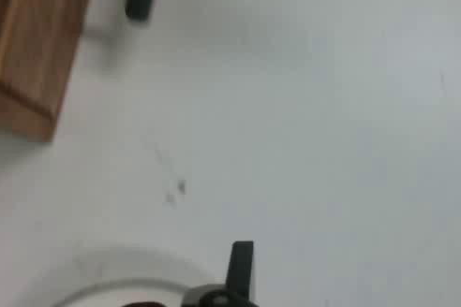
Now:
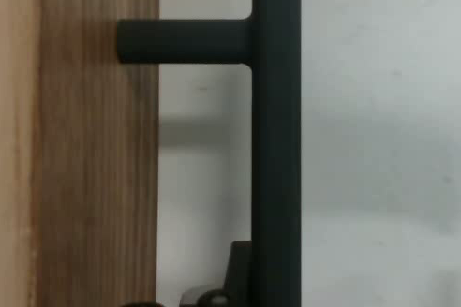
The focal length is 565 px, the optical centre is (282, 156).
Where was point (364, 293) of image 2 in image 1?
[350, 15]
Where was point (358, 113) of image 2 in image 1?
out of view
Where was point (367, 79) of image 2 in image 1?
out of view
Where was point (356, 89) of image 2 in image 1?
out of view
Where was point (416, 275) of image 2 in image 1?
[379, 13]
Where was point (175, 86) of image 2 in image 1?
out of view
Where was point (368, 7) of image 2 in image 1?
out of view
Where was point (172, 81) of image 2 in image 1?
out of view
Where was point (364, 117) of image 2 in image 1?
out of view
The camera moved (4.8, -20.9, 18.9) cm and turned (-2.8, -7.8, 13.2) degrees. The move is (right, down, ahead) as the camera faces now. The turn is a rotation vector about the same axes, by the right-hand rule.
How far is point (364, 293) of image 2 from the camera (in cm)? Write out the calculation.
In image 1: (350, 15)
Lens distortion: small
Without the rotation = (350, 15) rotated by (2.8, 7.8, -13.2) degrees = (392, -39)
Parallax in y = -39 - 293 = -332 px
Pixels from centre = -39 - 156 = -195 px
Depth = (focal length * move down - pixels from centre * move ahead) / parallax = (565 * (-20.9) - (-195) * 18.9) / (-332) = (-11808.5 - (-3685.5)) / (-332) = -8123 / (-332) = 24.5 cm
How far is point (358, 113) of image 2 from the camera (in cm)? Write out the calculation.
In image 1: out of view, so can't triangulate
Estimated depth ≈ 24.9 cm
